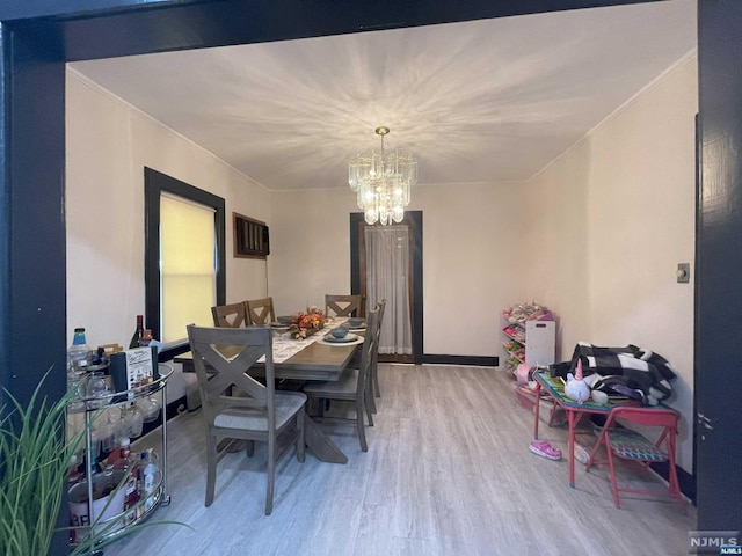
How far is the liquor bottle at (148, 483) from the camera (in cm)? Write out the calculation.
Edges: (149, 448), (149, 510)
Actual size across the view: about 32.7 cm
Apparent size = 510 - 448 = 62 px
Focal length: about 300 px
Distance = focal length * actual size / apparent size = 300 * 32.7 / 62 = 158.2 cm
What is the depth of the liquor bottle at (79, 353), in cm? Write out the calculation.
Edges: (79, 327), (79, 373)
Actual size across the view: about 21.3 cm
Apparent size = 373 - 327 = 46 px
Distance = focal length * actual size / apparent size = 300 * 21.3 / 46 = 138.9 cm
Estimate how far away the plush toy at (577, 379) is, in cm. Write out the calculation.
Edges: (577, 361), (589, 398)
Actual size across the view: about 22.8 cm
Apparent size = sqrt((589 - 577)^2 + (398 - 361)^2) = 39 px
Distance = focal length * actual size / apparent size = 300 * 22.8 / 39 = 175.4 cm
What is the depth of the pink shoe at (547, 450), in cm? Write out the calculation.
Edges: (529, 443), (562, 456)
Actual size across the view: about 24.1 cm
Apparent size = sqrt((562 - 529)^2 + (456 - 443)^2) = 35 px
Distance = focal length * actual size / apparent size = 300 * 24.1 / 35 = 206.6 cm
